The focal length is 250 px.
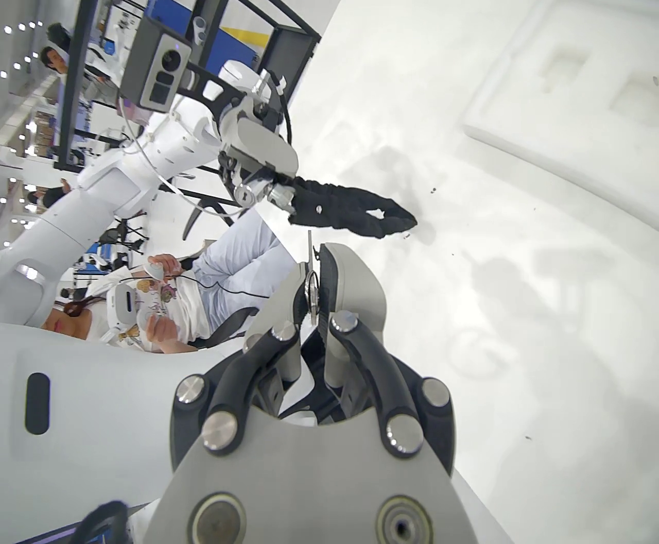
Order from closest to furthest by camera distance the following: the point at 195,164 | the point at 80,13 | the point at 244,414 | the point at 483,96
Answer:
the point at 244,414 → the point at 483,96 → the point at 195,164 → the point at 80,13

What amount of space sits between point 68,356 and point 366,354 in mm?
409

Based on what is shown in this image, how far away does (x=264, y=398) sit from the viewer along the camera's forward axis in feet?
0.242

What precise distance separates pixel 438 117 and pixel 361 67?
22.6 centimetres

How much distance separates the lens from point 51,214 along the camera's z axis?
0.368 m

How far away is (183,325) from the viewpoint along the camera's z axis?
0.830 m

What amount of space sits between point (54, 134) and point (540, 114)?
1.261m

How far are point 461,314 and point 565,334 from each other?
0.119 meters

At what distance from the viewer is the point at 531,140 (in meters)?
0.275

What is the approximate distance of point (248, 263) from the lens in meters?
0.893

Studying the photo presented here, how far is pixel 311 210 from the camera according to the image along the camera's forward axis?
8.49 inches

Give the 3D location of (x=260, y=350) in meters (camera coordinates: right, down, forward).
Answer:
(-0.020, 0.029, 0.078)

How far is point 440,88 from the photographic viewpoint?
38.5 cm

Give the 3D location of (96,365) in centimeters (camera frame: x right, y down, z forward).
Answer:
(-29.8, 14.0, 30.9)

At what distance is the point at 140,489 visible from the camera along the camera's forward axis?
25.5cm

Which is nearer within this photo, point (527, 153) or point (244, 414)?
point (244, 414)

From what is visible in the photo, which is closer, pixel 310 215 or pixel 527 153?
pixel 310 215
